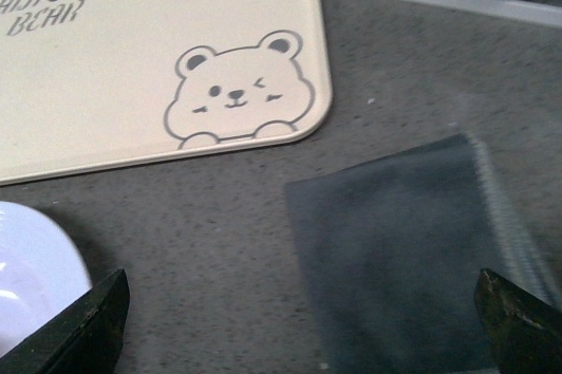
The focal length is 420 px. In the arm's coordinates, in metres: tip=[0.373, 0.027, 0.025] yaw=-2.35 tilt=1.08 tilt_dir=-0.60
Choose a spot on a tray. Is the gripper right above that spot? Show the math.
Tray: pixel (169, 45)
Going straight down, the gripper lands at: (358, 360)
Gap right in the image ≈ -0.133 m
Gap up in the image ≈ 0.254 m
Image right, in the arm's axes = (cos(yaw), sin(yaw)) = (cos(-2.35), sin(-2.35)) = (-0.703, -0.711)
Image up, in the arm's axes = (-sin(yaw), cos(yaw)) = (0.711, -0.703)
Move = gap right · image right + gap up · image up = -0.133 · (-0.703, -0.711) + 0.254 · (0.711, -0.703) = (0.274, -0.084) m
Target = tip + move = (0.373, 0.027) + (0.274, -0.084) = (0.647, -0.057) m
Length of the move = √(0.274² + (-0.084)²) = 0.287 m
Lined up (within 0.02 m)? 0.287 ≥ 0.02, so no
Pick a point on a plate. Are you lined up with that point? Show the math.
Plate: pixel (2, 269)
Going straight down, the gripper lands at: (358, 360)
Gap right in the image ≈ -0.234 m
Gap up in the image ≈ 0.061 m
Image right, in the arm's axes = (cos(yaw), sin(yaw)) = (cos(-2.35), sin(-2.35)) = (-0.703, -0.711)
Image up, in the arm's axes = (-sin(yaw), cos(yaw)) = (0.711, -0.703)
Move = gap right · image right + gap up · image up = -0.234 · (-0.703, -0.711) + 0.061 · (0.711, -0.703) = (0.208, 0.123) m
Target = tip + move = (0.373, 0.027) + (0.208, 0.123) = (0.581, 0.150) m
Length of the move = √(0.208² + 0.123²) = 0.242 m
Lined up (within 0.02 m)? 0.242 ≥ 0.02, so no
